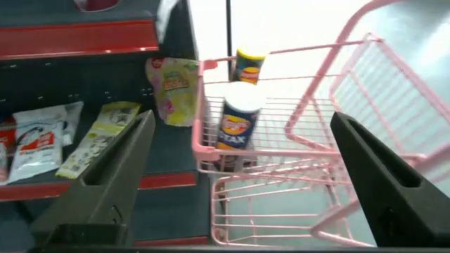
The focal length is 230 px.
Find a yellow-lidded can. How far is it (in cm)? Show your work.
Location: (249, 65)
Endpoints: (236, 62), (261, 67)
Span in pixels = sqrt((261 - 236)^2 + (67 - 62)^2) = 25 px
True span ≈ 5.5 cm
Distance from the camera = focal length * true span / span in pixels = 230 * 5.5 / 25 = 50.6 cm
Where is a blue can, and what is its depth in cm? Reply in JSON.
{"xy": [240, 123], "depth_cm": 39.5}
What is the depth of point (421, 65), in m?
1.930
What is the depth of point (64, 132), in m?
0.694
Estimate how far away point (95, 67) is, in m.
0.702
